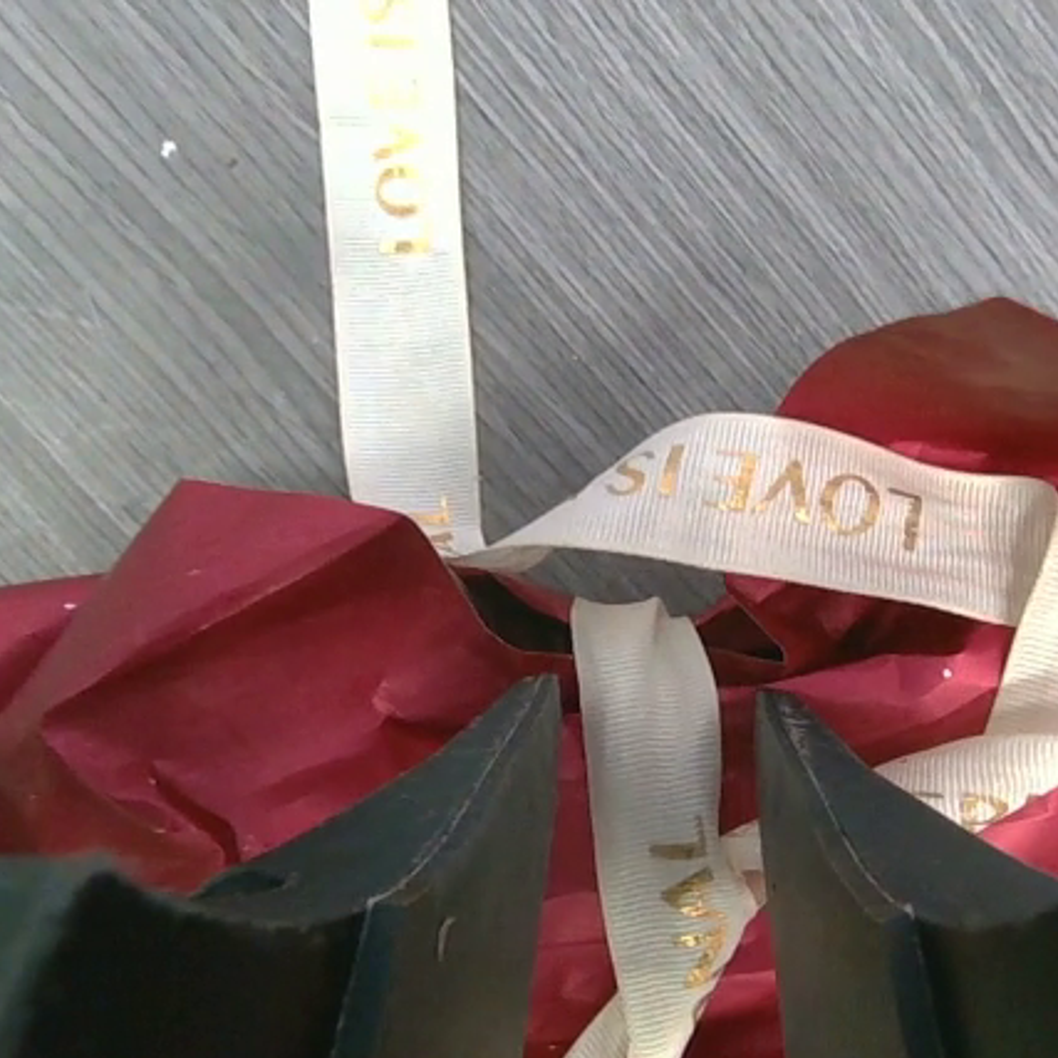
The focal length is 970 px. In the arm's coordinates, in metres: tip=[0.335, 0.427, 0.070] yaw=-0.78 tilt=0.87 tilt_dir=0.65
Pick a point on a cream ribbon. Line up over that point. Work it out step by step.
Cream ribbon: pixel (769, 496)
Where the gripper would land: (651, 710)
Gap right in the image ≈ 0.018 m
Gap up in the image ≈ 0.033 m
Image right, in the arm's axes = (cos(yaw), sin(yaw)) = (cos(-0.78), sin(-0.78)) = (0.711, -0.703)
Image up, in the arm's axes = (-sin(yaw), cos(yaw)) = (0.703, 0.711)
Move = gap right × image right + gap up × image up = 0.018 × (0.711, -0.703) + 0.033 × (0.703, 0.711) = (0.036, 0.011) m
New position = tip + move = (0.335, 0.427) + (0.036, 0.011) = (0.371, 0.438) m
Distance to move = √(0.036² + 0.011²) = 0.038 m
Lined up before moving (within 0.02 m)? 0.038 ≥ 0.02, so no
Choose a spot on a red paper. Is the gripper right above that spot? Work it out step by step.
Red paper: pixel (184, 707)
Where the gripper would land: (651, 710)
Gap right in the image ≈ -0.072 m
Gap up in the image ≈ 0.000 m
Image right, in the arm's axes = (cos(yaw), sin(yaw)) = (cos(-0.78), sin(-0.78)) = (0.711, -0.703)
Image up, in the arm's axes = (-sin(yaw), cos(yaw)) = (0.703, 0.711)
Move = gap right × image right + gap up × image up = -0.072 × (0.711, -0.703) + 0.000 × (0.703, 0.711) = (-0.051, 0.051) m
New position = tip + move = (0.335, 0.427) + (-0.051, 0.051) = (0.284, 0.478) m
Distance to move = √((-0.051)² + 0.051²) = 0.072 m
Lined up (within 0.02 m)? 0.072 ≥ 0.02, so no
